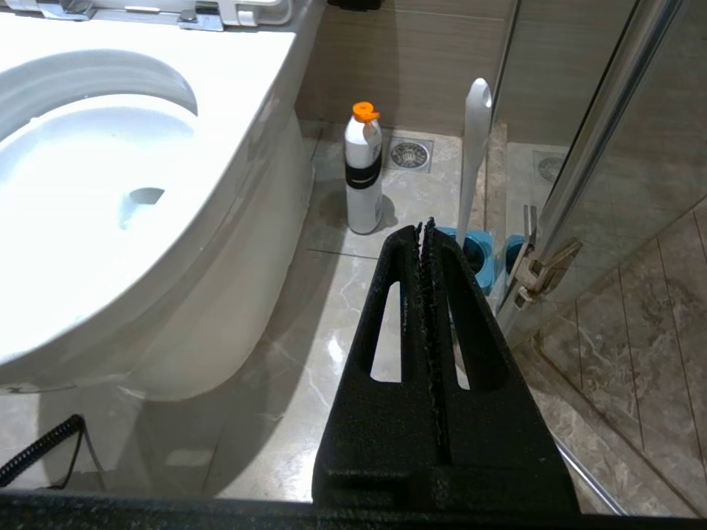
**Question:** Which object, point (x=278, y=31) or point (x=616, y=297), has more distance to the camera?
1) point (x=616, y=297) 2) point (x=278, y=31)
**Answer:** 1

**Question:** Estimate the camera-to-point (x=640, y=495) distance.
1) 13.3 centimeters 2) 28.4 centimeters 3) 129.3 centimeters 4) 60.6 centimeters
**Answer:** 4

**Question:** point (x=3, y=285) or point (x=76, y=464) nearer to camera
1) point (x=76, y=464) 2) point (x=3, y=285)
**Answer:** 2

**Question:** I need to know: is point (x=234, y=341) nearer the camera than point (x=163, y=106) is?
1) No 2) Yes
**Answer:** 1

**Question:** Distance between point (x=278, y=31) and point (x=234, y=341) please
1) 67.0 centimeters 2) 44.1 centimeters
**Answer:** 2

